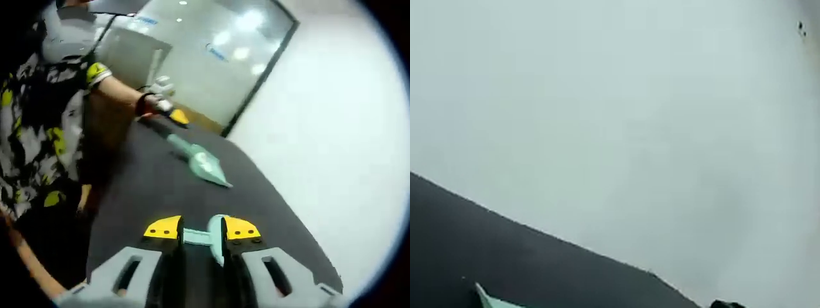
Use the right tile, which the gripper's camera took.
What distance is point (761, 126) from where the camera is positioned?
3.886 feet

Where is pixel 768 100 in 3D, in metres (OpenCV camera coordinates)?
(0.678, -0.261, 1.198)

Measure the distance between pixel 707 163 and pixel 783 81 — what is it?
687mm

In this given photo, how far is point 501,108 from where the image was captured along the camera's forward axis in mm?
608

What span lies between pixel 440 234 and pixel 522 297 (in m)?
0.135

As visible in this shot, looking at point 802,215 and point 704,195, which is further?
point 802,215

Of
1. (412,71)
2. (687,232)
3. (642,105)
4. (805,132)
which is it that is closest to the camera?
(412,71)

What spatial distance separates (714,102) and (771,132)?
45.5 cm

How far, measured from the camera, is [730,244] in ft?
3.954

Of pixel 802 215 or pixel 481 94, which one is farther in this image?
pixel 802 215

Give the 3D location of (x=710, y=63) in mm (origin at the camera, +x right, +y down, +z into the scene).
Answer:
(323, -318, 952)

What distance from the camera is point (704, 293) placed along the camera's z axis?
117.9 centimetres

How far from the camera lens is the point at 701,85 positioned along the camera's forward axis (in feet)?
3.092

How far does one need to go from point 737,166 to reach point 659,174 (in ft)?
1.380

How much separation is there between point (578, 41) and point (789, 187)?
1390 mm

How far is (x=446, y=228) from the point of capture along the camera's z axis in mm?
342

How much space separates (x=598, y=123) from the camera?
2.476 feet

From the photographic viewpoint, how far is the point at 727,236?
117.6cm

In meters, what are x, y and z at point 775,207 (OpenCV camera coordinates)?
(0.857, 0.241, 1.412)

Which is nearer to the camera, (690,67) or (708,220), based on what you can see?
(690,67)

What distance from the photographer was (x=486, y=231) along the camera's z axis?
441 mm

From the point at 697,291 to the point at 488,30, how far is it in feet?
3.929

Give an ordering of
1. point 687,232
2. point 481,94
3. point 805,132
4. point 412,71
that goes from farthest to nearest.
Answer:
point 805,132
point 687,232
point 481,94
point 412,71
